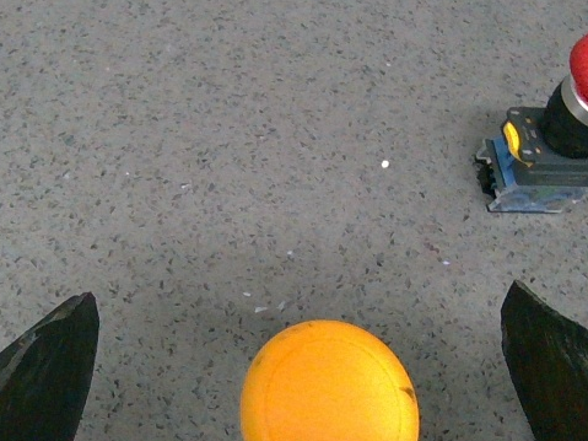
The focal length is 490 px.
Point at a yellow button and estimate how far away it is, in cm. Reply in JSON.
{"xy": [332, 403], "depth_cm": 9.7}
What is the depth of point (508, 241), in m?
0.203
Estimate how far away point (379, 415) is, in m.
0.095
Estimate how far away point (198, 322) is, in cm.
18.2
